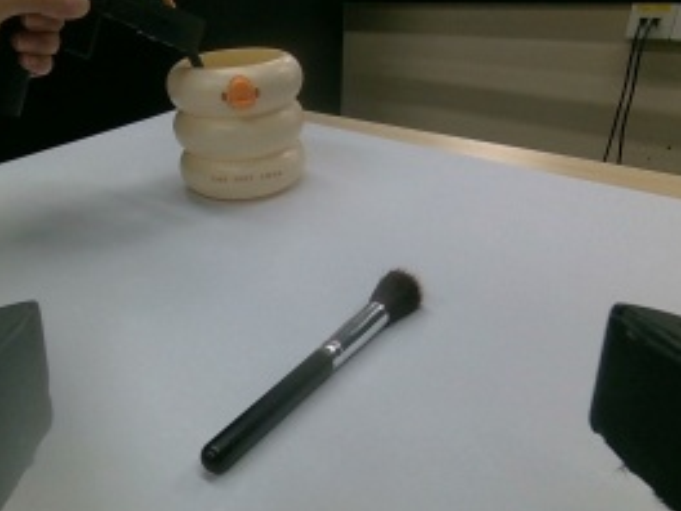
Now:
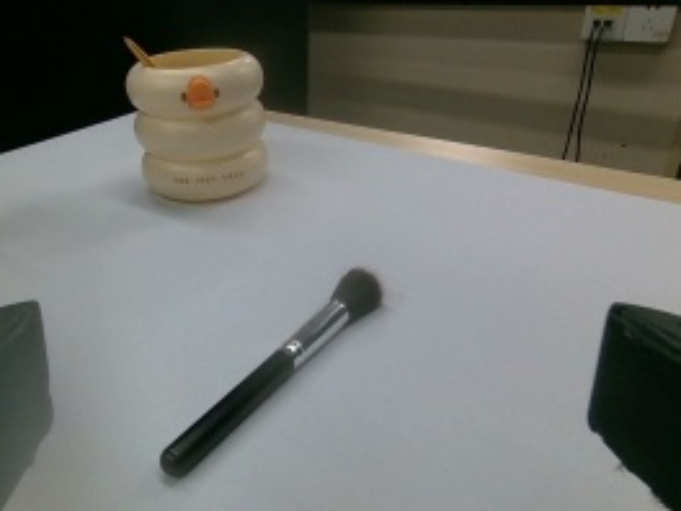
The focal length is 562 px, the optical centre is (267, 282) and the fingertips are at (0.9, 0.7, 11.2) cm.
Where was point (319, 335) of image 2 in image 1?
[359, 336]
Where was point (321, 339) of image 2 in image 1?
[360, 339]
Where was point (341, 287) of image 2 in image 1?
[380, 289]
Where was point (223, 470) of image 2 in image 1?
[261, 467]
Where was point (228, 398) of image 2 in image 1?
[267, 396]
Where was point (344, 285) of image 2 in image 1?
[383, 287]
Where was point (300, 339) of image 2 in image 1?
[340, 339]
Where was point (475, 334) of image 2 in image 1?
[515, 338]
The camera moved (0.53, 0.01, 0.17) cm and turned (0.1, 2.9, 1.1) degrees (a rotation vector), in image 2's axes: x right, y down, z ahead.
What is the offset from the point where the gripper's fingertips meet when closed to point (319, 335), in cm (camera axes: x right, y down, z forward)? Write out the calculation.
Match in image 1: (359, 336)
Lens distortion: small, but the shift is too small to rely on once the turn is undone
Depth ≈ 26.5 cm
Right of the camera = (x - centre x) · depth / focal length = (319 - 267) · 26.5 / 562 = 2.5 cm
Down from the camera = (y - centre y) · depth / focal length = (335 - 282) · 26.5 / 562 = 2.5 cm
Offset = (right, down, depth) - fingertips = (2.5, 2.5, 26.5) - (0.9, 0.7, 11.2) = (1.6, 1.8, 15.3) cm
Between the fingers? no
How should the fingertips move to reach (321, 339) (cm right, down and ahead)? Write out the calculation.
Match in image 1: (360, 339)
Lens distortion: small, but the shift is too small to rely on once the turn is undone
Depth ≈ 26.5 cm
Right of the camera = (x - centre x) · depth / focal length = (321 - 267) · 26.5 / 562 = 2.5 cm
Down from the camera = (y - centre y) · depth / focal length = (339 - 282) · 26.5 / 562 = 2.7 cm
Offset = (right, down, depth) - fingertips = (2.5, 2.7, 26.5) - (0.9, 0.7, 11.2) = (1.6, 2.0, 15.3) cm
Between the fingers? no
